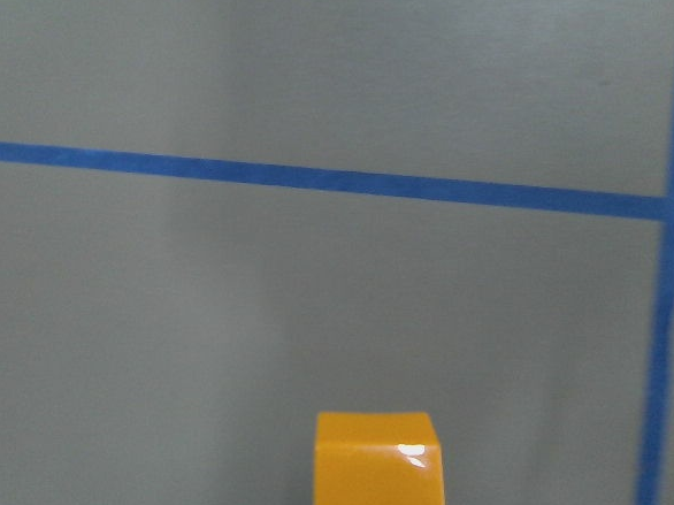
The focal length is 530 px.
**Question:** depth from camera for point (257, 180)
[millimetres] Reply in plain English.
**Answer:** From the lens, point (257, 180) is about 252 millimeters away.

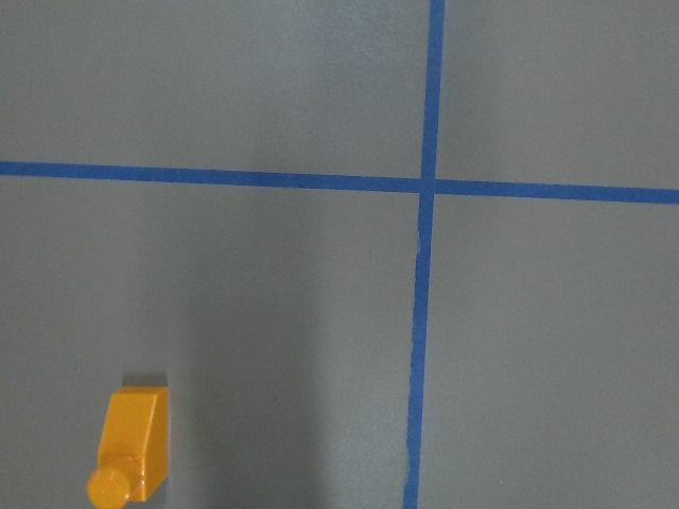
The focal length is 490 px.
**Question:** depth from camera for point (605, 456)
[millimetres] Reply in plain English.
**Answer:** From the lens, point (605, 456) is about 332 millimeters away.

